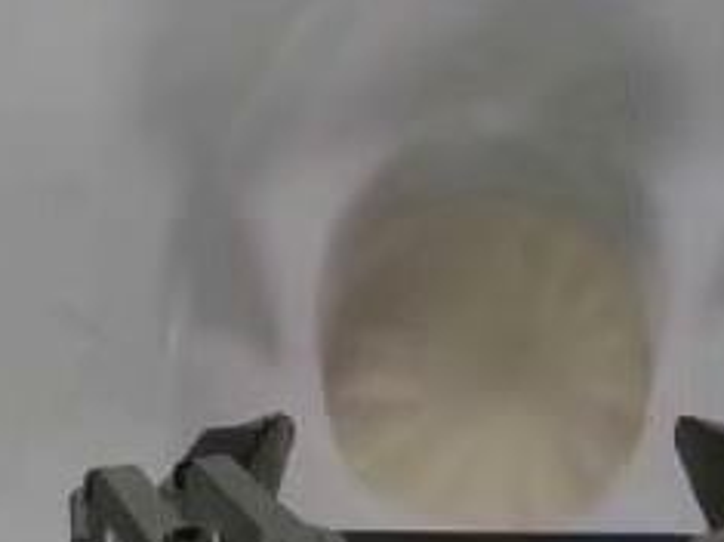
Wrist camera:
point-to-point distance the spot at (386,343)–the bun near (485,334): 2.5 centimeters.
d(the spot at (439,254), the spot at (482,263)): 1.1 centimeters.
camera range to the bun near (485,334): 25.0 centimeters.
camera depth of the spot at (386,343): 25.3 centimeters.
